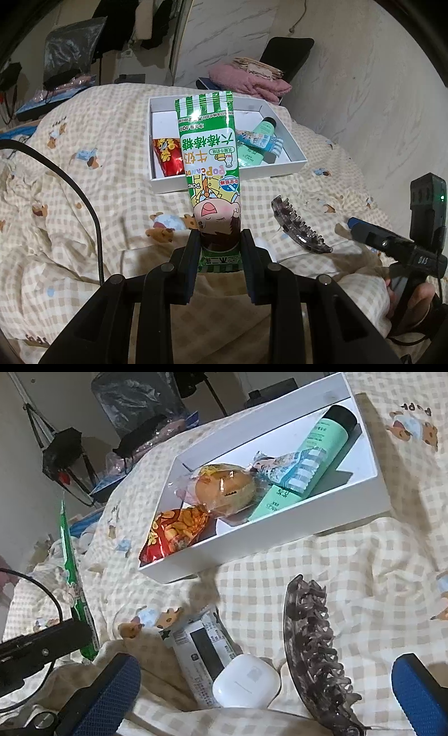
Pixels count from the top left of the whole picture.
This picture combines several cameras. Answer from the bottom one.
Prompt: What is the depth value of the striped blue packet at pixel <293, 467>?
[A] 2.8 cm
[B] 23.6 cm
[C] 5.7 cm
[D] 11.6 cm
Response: B

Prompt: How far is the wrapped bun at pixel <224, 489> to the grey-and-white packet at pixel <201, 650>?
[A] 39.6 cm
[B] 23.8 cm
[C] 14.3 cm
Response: C

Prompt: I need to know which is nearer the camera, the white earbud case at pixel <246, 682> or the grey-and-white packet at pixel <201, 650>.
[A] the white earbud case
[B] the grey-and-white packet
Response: A

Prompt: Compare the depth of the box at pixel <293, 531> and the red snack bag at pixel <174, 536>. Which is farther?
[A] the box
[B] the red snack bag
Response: B

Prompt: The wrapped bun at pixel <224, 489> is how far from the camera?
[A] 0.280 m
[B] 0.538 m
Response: A

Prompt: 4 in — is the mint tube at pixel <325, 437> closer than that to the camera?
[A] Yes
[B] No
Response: B

